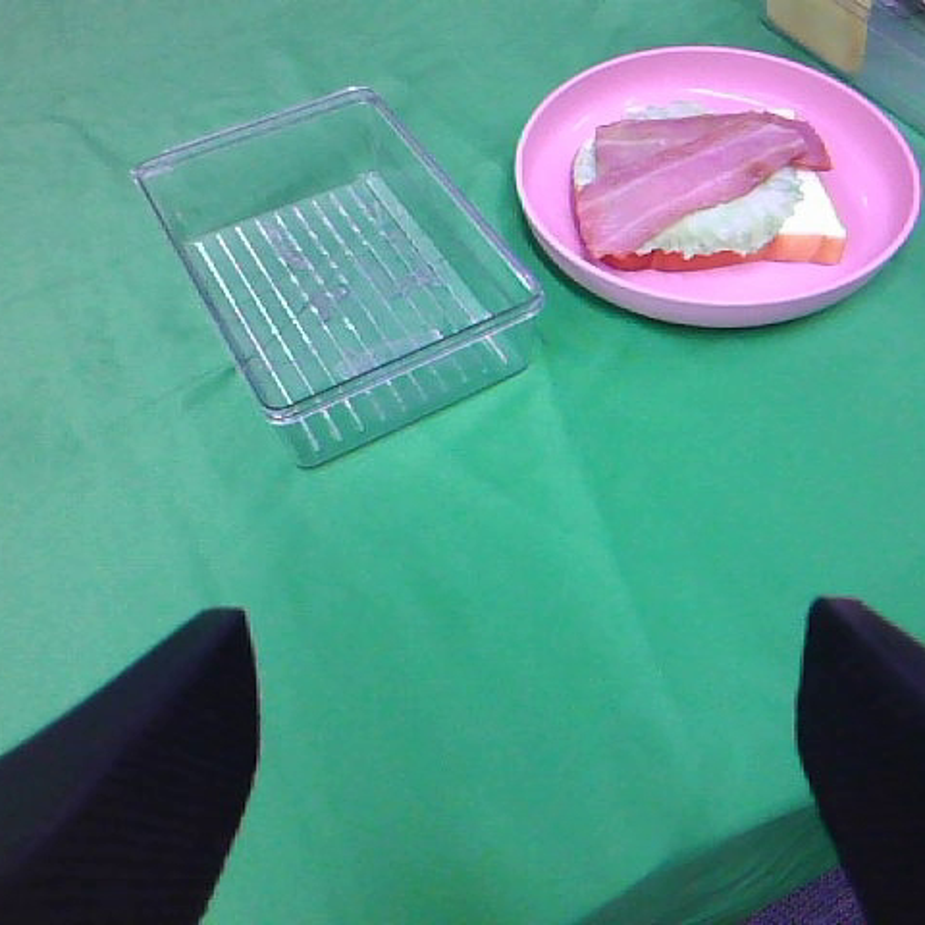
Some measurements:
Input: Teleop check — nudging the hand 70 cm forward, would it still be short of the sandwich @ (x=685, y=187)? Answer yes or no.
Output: no
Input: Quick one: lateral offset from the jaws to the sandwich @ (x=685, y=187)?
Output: 8.8 cm to the right
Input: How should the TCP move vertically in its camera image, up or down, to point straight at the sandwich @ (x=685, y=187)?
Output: up
